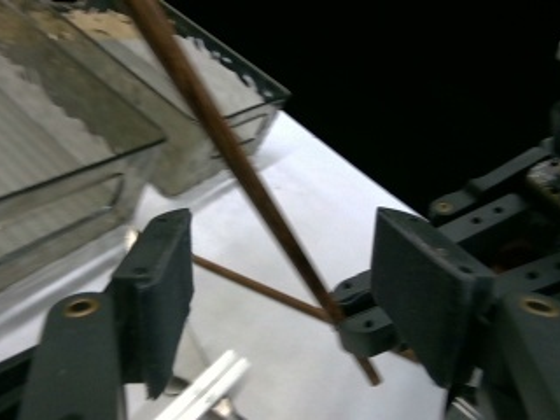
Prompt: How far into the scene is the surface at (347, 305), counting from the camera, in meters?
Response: Approx. 0.145 meters.

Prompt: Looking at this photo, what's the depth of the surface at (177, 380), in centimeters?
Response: Approx. 20.1 centimeters.

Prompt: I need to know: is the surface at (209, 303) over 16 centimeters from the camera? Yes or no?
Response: Yes.

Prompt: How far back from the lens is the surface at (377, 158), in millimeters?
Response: Approx. 943 millimeters.

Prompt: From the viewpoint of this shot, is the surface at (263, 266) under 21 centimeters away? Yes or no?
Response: No.

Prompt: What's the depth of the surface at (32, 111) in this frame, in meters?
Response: Approx. 0.286 meters.

